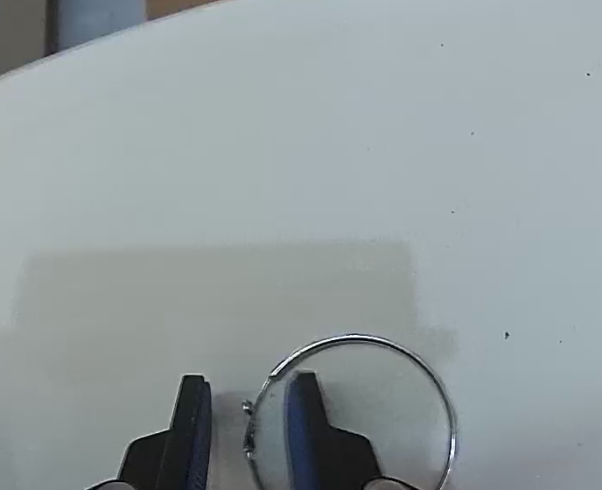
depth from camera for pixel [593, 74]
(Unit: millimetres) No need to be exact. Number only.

151

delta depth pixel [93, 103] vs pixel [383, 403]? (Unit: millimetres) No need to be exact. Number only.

41

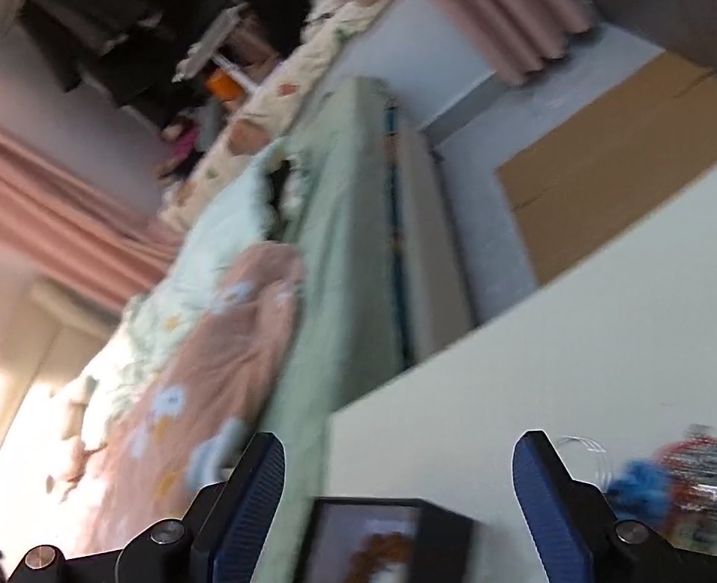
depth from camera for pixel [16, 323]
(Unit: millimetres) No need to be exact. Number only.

2024

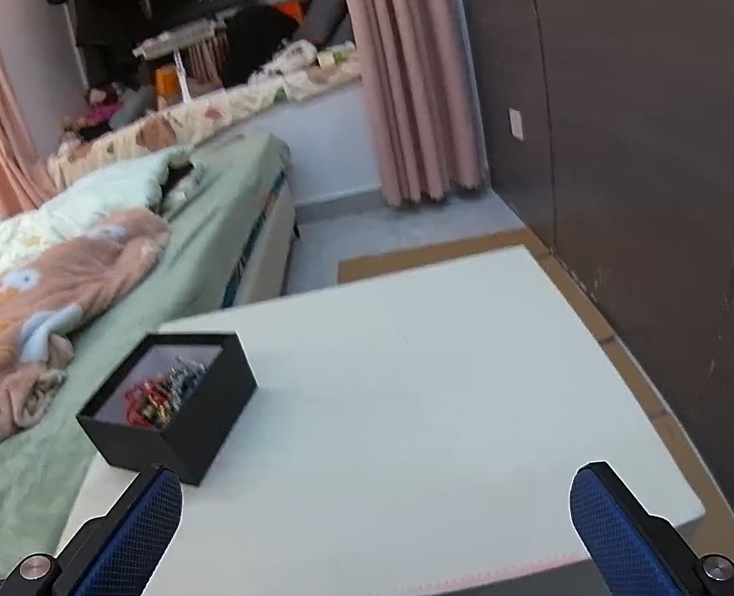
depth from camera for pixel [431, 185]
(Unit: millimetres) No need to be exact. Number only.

1825

